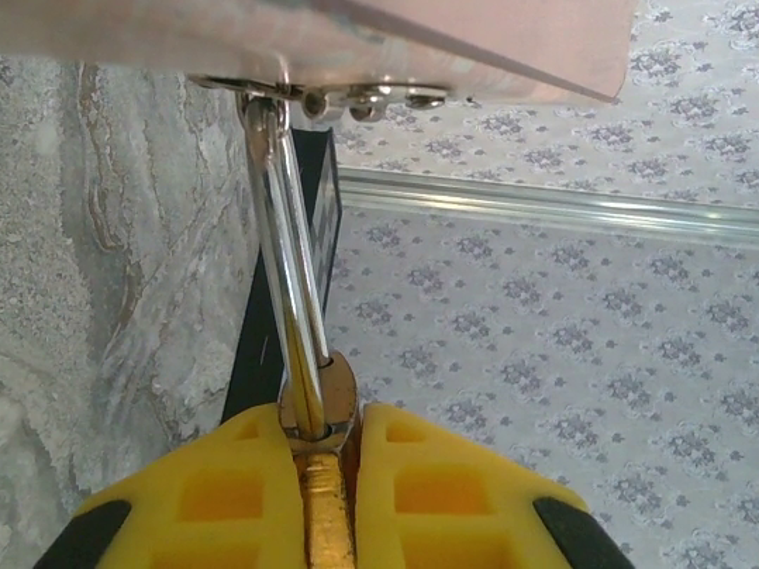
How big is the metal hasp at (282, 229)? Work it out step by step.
Actual span ~ 4.9 cm
Edges: (260, 97), (319, 438)
Span in pixels = sqrt((319 - 260)**2 + (438 - 97)**2) = 346 px
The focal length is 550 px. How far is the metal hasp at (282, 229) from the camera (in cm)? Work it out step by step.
Depth = focal length * actual span / span in pixels = 550 * 4.9 / 346 = 7.8 cm
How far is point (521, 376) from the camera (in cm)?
68.8
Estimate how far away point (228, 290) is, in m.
0.406
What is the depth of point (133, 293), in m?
0.259
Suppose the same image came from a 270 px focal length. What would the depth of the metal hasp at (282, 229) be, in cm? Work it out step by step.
Depth = focal length * actual span / span in pixels = 270 * 4.9 / 346 = 3.8 cm
